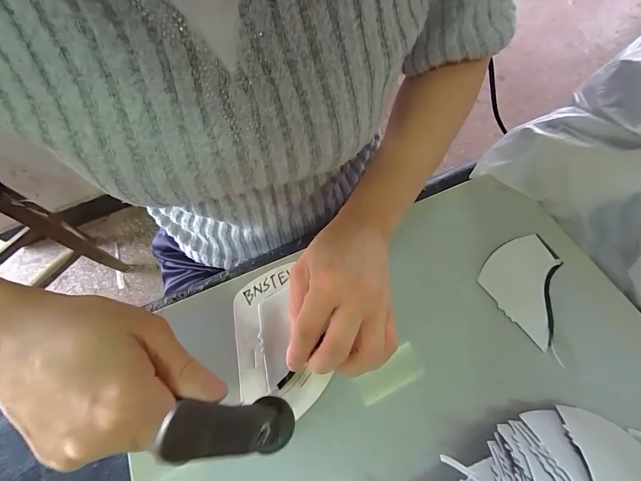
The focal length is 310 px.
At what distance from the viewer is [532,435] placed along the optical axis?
190mm

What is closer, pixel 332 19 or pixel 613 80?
pixel 332 19

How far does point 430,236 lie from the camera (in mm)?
298

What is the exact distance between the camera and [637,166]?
0.809ft

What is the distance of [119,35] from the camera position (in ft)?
0.481

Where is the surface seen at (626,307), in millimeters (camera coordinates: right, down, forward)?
(252, 55, 252)

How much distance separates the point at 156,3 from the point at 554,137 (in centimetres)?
31.6

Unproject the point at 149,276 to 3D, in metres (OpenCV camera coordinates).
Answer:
(-0.619, 0.128, 1.098)

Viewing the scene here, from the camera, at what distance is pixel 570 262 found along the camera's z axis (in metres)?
0.274

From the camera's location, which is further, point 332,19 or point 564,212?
point 564,212

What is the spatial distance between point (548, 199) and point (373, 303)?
0.693ft

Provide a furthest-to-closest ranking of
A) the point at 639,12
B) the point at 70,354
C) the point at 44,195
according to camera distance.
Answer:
the point at 639,12, the point at 44,195, the point at 70,354

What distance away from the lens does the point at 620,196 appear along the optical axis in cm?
25.1

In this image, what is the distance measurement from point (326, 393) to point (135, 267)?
110.2 cm

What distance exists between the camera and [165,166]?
183 millimetres

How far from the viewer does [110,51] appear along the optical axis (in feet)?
0.482

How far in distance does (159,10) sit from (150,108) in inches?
1.80

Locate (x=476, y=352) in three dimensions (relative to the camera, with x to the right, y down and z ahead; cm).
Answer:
(12.4, 8.9, 24.2)

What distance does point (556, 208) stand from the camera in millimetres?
283

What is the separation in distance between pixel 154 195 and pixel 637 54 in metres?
0.411

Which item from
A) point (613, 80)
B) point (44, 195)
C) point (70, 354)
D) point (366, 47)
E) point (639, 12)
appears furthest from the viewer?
point (639, 12)

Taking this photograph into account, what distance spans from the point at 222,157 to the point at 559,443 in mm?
267
